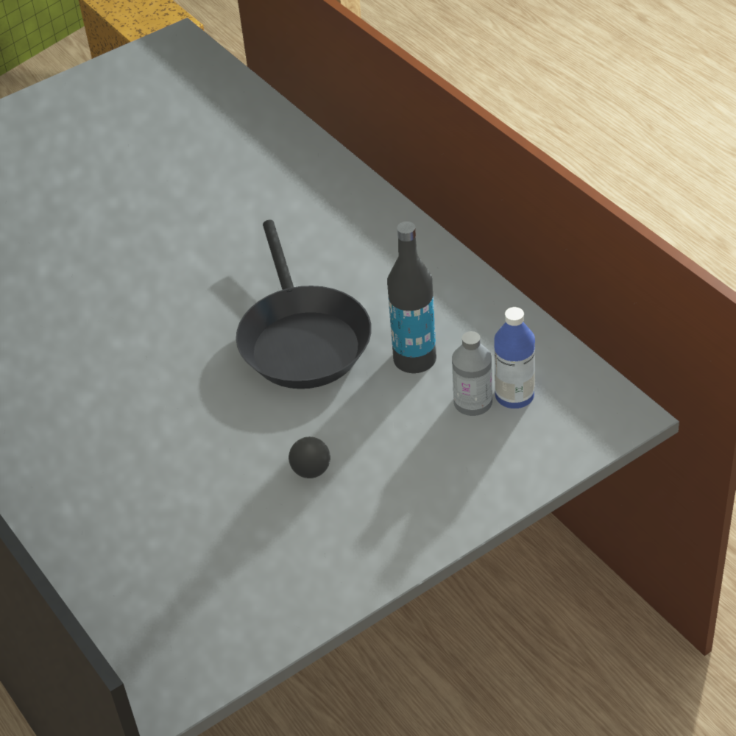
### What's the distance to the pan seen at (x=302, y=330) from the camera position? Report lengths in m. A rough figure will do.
2.9m

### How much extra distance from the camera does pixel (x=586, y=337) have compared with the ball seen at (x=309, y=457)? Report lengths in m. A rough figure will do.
0.5m

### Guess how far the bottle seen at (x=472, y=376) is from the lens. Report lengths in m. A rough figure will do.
2.6m

